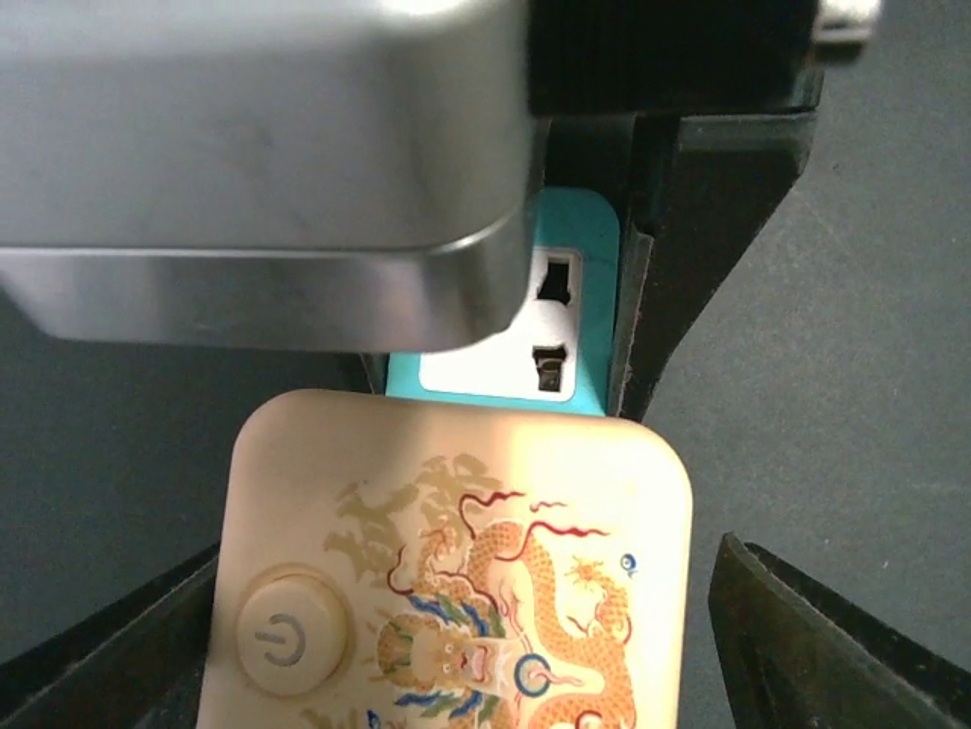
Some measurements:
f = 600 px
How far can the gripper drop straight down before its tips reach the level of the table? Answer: 6.1cm
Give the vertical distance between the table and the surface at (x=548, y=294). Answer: 3.0cm
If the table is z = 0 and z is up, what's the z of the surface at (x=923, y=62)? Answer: 0.0cm
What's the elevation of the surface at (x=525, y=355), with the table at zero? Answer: 3.0cm
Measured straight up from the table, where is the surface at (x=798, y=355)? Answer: 0.0cm
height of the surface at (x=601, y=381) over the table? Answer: 2.9cm
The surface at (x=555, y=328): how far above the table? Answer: 3.0cm
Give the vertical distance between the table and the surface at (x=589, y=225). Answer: 2.9cm
